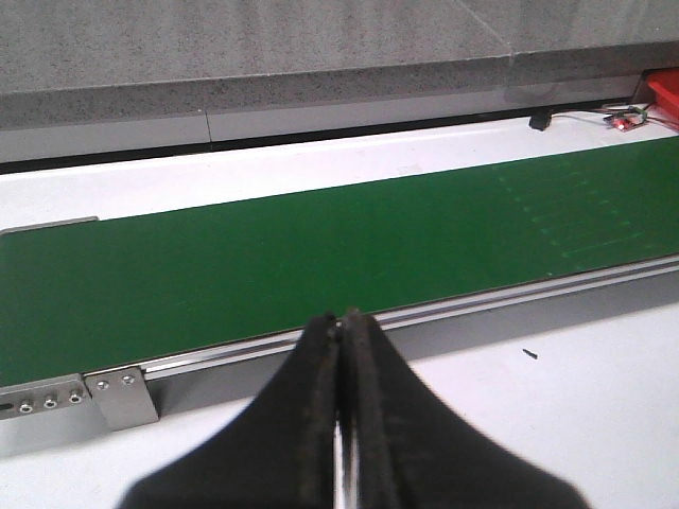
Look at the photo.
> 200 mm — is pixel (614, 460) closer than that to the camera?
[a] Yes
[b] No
b
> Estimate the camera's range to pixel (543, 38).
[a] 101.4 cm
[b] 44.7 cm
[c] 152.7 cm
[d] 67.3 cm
d
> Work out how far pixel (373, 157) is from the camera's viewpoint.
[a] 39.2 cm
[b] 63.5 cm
b
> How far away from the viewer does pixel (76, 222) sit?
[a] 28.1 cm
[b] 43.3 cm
b
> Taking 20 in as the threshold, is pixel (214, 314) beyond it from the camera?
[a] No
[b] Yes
a
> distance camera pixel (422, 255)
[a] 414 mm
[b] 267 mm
a
